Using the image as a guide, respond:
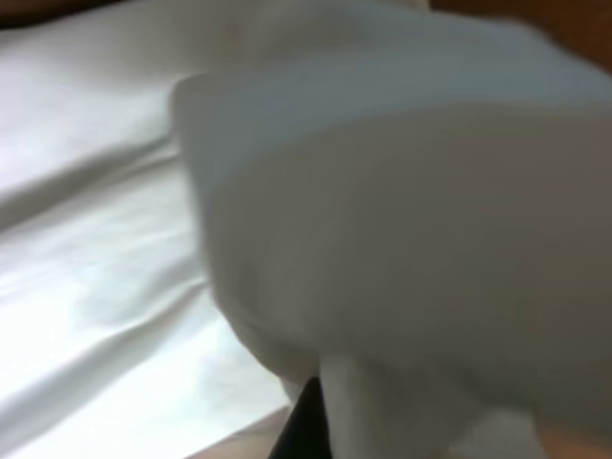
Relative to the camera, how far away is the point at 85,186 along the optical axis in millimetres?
171

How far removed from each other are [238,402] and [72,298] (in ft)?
0.26

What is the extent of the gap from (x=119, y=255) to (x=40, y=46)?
72 millimetres

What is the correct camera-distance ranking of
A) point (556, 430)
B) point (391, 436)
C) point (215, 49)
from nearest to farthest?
point (391, 436), point (215, 49), point (556, 430)

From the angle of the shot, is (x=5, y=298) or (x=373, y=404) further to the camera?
(x=5, y=298)

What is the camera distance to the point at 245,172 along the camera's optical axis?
0.18 meters

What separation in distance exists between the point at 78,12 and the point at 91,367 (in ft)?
0.41

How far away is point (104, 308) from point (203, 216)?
5.0 centimetres

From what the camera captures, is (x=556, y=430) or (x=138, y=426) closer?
(x=138, y=426)

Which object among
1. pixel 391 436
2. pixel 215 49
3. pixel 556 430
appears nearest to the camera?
pixel 391 436

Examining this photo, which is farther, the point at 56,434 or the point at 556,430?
the point at 556,430

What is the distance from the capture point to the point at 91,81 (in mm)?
160

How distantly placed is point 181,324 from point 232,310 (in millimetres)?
21

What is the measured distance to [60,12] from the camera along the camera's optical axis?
0.507ft

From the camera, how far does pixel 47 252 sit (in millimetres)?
174

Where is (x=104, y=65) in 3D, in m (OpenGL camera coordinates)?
(-0.064, 0.053, -0.159)

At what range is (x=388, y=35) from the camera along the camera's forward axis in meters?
0.17

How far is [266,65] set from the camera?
17.0cm

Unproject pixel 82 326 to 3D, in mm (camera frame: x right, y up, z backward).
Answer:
(-82, -36, -184)

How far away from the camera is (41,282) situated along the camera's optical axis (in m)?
0.18

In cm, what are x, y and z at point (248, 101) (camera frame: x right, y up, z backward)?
(-2.0, 4.5, -17.3)

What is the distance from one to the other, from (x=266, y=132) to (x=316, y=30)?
4.0 centimetres

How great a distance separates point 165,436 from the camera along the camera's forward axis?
204 mm
